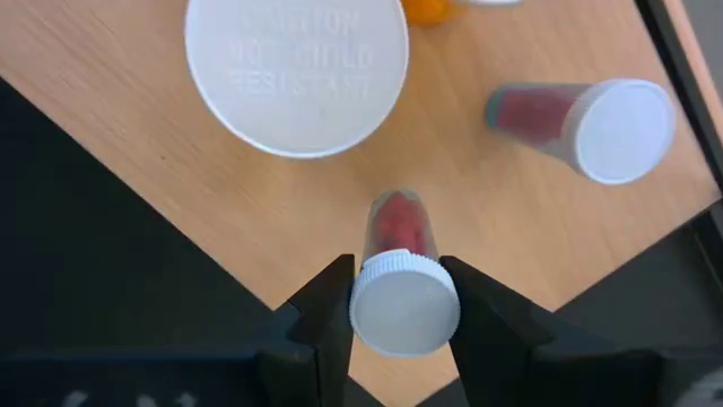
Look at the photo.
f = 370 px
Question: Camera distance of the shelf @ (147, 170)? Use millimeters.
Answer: Depth: 152 mm.

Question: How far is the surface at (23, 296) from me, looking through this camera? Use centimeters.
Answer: Its depth is about 17.1 cm.

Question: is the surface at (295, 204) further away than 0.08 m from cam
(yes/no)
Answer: yes

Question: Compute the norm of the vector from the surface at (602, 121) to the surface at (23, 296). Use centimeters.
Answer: About 24.5 cm apart.

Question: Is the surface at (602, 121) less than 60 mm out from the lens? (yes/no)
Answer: no

